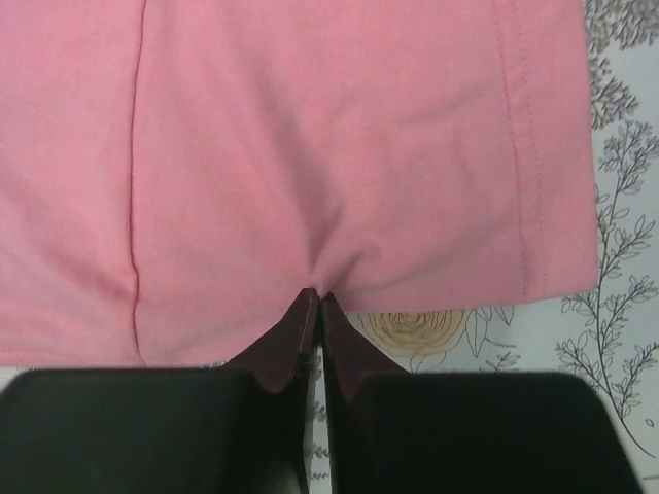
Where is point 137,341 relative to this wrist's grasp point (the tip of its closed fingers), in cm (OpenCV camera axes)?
(-7.1, 1.8, 0.9)

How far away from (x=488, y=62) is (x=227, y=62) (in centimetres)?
8.3

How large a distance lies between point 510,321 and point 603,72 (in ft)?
0.29

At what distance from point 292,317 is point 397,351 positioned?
2.37 inches

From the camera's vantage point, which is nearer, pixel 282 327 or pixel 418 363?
pixel 282 327

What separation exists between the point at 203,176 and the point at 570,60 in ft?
0.41

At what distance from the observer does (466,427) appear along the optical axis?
0.03 meters

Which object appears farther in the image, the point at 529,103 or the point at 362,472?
the point at 529,103

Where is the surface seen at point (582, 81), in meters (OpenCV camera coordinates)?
(0.081, -0.053, 0.124)

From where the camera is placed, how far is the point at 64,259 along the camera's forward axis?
15.3 cm

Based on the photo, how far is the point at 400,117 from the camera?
0.433 feet

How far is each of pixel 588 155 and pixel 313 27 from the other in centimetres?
9.8

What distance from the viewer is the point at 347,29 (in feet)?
0.42

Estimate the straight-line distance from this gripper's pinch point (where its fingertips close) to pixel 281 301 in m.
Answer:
0.01

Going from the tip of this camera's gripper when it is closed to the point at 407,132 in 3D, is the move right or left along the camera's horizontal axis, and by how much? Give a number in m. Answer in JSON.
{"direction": "right", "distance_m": 0.030}

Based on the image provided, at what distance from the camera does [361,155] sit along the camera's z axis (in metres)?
0.14

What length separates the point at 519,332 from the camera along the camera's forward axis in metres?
0.15

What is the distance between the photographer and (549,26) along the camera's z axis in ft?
0.40

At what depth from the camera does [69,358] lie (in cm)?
16.5

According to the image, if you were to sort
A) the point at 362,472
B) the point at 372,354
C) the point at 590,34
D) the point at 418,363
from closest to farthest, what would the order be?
the point at 362,472 < the point at 372,354 < the point at 590,34 < the point at 418,363

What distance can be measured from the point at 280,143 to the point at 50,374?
113 mm

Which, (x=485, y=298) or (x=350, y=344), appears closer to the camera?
(x=350, y=344)

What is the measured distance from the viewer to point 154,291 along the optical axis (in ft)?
0.50

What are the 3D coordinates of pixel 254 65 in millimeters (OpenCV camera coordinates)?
(-22, -60, 131)

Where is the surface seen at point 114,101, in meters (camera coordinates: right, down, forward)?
(-0.071, -0.052, 0.138)

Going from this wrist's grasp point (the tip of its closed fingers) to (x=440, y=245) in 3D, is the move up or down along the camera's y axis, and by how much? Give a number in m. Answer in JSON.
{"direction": "up", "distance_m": 0.020}

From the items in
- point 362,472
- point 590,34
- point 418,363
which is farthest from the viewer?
point 418,363
